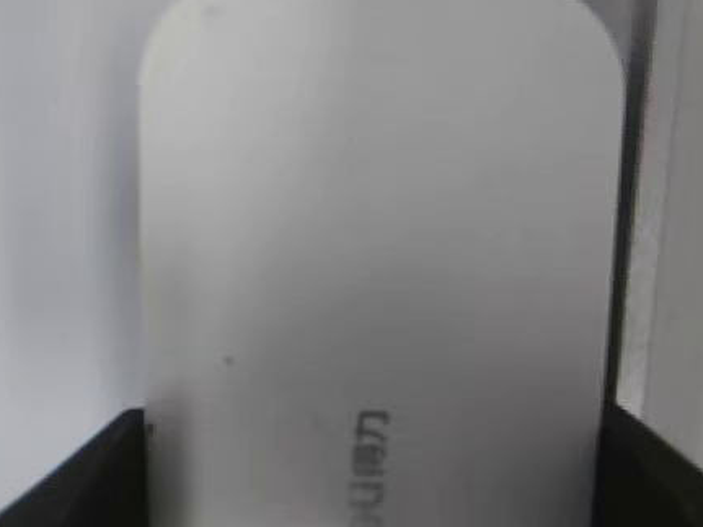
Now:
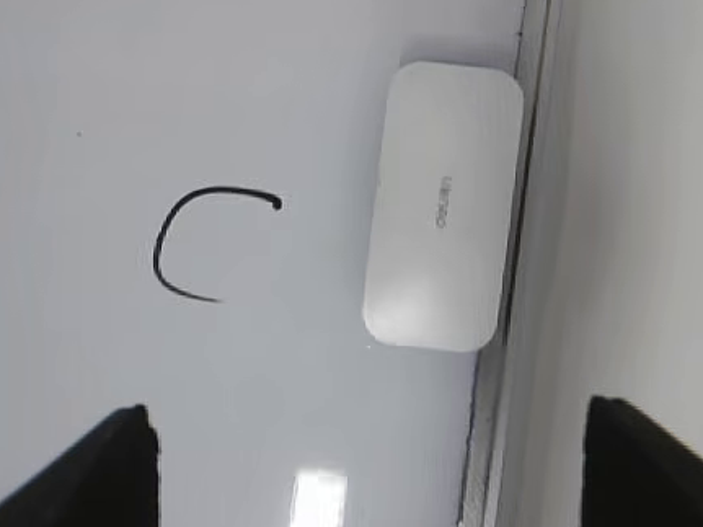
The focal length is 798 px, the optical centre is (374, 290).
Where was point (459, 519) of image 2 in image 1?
out of view
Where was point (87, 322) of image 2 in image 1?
out of view
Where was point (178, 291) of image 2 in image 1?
out of view
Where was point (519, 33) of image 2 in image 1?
out of view
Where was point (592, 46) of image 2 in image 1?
out of view
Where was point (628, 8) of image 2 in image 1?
out of view
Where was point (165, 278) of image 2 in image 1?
out of view
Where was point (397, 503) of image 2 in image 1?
out of view
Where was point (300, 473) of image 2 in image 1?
out of view
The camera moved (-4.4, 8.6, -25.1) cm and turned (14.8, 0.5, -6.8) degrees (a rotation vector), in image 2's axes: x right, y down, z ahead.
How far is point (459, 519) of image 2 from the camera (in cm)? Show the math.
Same point in image 1: out of view, so can't triangulate
Depth ≈ 37.3 cm
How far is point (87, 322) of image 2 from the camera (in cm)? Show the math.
Same point in image 1: out of view, so can't triangulate
Depth ≈ 39.2 cm
